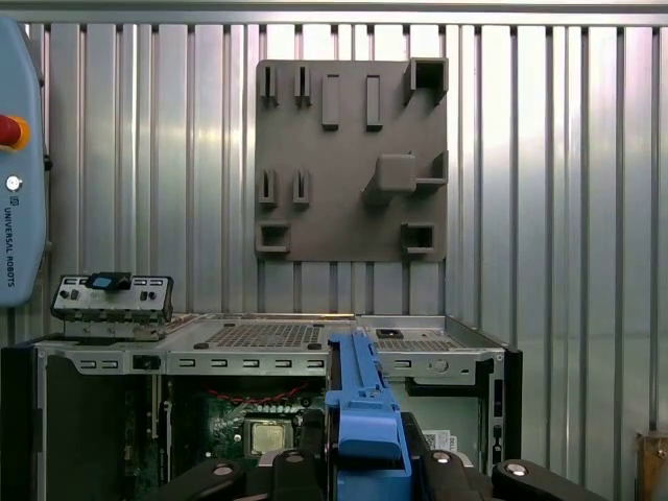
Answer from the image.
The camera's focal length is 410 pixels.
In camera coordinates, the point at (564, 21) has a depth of 0.455 m.
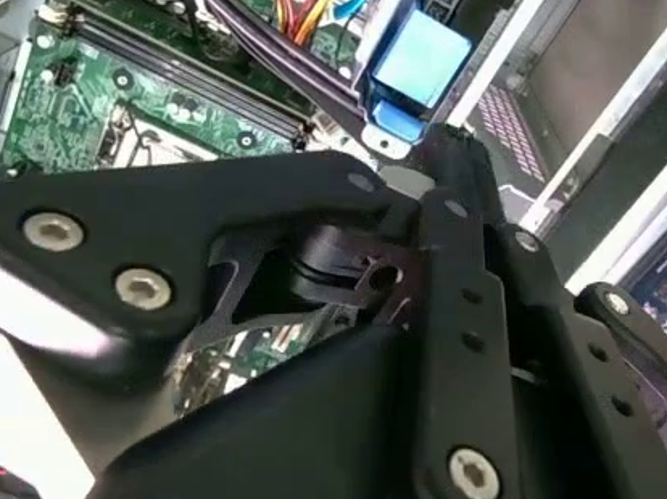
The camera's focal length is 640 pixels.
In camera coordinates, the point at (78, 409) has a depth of 0.071 m.
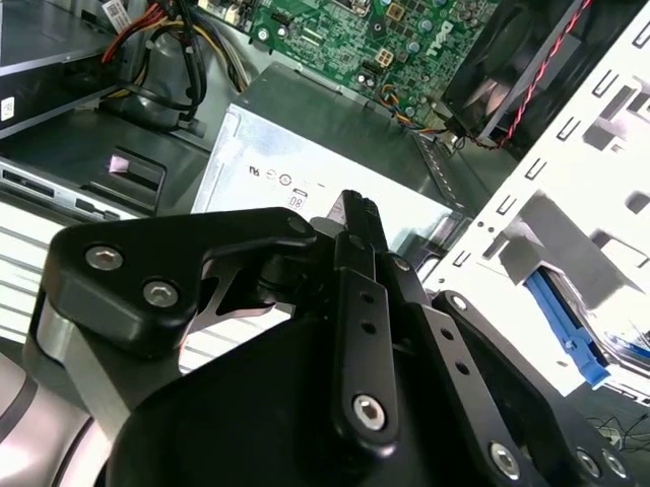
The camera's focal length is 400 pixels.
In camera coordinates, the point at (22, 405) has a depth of 0.386 m.
